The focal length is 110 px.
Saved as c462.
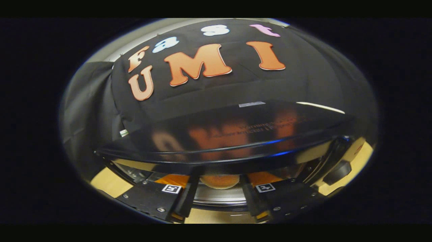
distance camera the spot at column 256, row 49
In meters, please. Roughly 0.453 meters.
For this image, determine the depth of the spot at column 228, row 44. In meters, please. Roughly 0.461 meters.
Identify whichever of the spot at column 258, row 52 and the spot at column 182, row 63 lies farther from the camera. The spot at column 182, row 63.
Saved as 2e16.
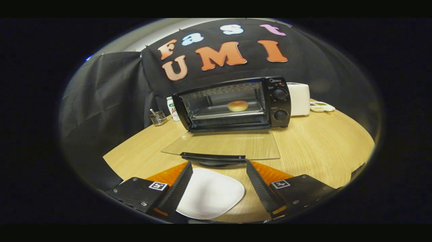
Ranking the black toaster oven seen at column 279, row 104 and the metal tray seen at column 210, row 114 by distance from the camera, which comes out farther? The metal tray.
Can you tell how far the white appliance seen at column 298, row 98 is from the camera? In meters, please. Roughly 0.328 meters.
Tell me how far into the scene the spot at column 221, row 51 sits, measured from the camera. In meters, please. Roughly 0.660 meters.
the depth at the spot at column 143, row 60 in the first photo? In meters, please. Roughly 0.528 meters.
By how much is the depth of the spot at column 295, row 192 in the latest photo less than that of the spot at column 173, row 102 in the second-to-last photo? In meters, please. 0.592 meters.
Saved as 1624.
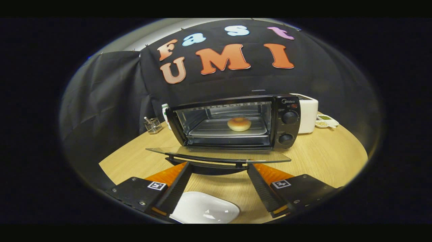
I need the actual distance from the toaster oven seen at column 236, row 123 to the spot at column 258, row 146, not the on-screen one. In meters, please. Roughly 0.107 meters.
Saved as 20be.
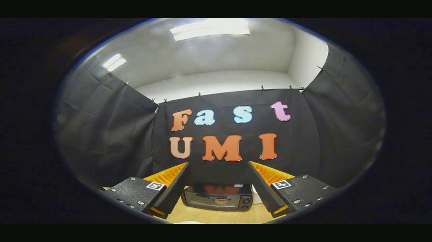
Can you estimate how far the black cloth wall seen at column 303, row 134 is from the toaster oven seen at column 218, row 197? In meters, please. Roughly 0.987 meters.
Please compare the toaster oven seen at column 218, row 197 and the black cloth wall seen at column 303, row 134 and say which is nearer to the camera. The toaster oven.
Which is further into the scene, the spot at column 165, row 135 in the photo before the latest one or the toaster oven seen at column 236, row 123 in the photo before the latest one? The spot at column 165, row 135 in the photo before the latest one.
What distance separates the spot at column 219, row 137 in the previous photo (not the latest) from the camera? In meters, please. Roughly 0.331 meters.
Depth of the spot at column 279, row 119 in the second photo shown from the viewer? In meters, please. Roughly 0.276 meters.
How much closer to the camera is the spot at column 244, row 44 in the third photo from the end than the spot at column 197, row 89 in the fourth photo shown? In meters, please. 1.414 meters.
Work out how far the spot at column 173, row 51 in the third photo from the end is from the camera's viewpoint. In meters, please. Roughly 0.724 meters.
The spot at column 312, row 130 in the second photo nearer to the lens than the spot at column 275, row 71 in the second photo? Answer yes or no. Yes.
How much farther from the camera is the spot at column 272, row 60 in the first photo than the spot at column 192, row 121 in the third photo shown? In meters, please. 0.071 meters.
